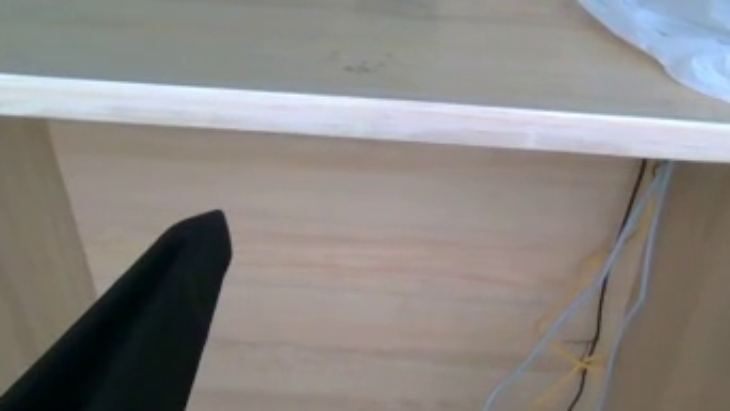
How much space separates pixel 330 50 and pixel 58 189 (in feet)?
2.181

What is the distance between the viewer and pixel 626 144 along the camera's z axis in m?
0.286

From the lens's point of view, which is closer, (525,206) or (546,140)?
(546,140)

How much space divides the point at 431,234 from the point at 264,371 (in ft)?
1.234

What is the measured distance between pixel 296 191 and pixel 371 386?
0.368 m

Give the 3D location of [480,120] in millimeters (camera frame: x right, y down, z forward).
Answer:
(48, -34, 288)

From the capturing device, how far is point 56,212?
2.961 ft

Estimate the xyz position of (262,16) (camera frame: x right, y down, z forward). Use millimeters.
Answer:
(-51, -97, 380)

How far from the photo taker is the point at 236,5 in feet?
1.289

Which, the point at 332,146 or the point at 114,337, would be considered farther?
the point at 332,146

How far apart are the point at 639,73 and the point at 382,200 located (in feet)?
1.882

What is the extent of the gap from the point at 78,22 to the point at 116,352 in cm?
30.6

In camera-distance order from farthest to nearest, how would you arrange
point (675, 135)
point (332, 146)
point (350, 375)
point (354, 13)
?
point (350, 375)
point (332, 146)
point (354, 13)
point (675, 135)

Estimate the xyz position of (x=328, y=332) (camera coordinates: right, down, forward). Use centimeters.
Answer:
(-5.0, 18.9, 103.0)

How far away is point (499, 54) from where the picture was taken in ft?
1.117

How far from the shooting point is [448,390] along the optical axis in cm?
107.4

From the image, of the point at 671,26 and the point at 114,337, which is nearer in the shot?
the point at 114,337

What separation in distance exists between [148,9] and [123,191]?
573 mm

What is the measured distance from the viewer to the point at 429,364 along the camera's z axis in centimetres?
104.6

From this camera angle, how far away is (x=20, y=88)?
1.012 ft

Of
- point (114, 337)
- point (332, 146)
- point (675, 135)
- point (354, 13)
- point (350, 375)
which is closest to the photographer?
point (114, 337)

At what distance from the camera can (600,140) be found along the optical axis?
28.6 cm

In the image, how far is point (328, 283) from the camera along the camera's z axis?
97.4cm
